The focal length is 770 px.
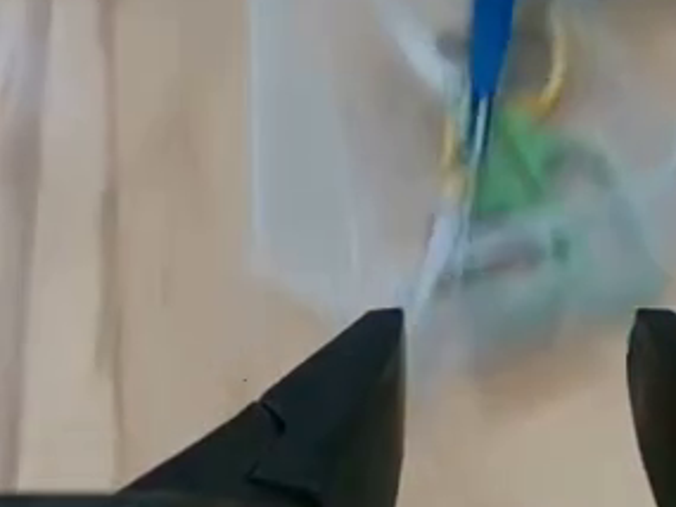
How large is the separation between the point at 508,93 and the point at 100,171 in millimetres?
226

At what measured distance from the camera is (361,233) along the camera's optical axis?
1.115ft

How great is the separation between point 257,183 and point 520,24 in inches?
6.19

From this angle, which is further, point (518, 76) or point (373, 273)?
point (518, 76)

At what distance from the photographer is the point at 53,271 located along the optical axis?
1.315 feet

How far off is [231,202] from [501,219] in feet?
0.46

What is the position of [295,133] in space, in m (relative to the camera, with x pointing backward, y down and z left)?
(-0.395, -0.062, 0.021)

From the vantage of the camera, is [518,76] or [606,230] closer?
[606,230]

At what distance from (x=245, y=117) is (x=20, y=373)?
0.16 meters

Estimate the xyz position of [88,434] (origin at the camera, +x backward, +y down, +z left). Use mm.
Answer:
(-334, 74, 100)

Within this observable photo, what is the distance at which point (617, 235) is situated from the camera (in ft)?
0.95

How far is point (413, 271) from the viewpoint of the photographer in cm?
31.9

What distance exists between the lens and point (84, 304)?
0.38m

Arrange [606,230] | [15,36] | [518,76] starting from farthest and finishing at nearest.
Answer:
[15,36] → [518,76] → [606,230]

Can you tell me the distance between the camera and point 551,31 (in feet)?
1.22

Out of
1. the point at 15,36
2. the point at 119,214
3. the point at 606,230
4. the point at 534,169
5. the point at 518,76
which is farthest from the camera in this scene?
the point at 15,36

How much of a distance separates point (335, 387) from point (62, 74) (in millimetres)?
482

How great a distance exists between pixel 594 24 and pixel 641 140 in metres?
0.08

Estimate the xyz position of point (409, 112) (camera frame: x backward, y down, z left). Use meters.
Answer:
(-0.372, -0.070, -0.036)

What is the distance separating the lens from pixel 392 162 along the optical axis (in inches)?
14.07

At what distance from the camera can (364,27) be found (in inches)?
16.77

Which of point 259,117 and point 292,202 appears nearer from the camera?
point 292,202

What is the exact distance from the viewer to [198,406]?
0.32m
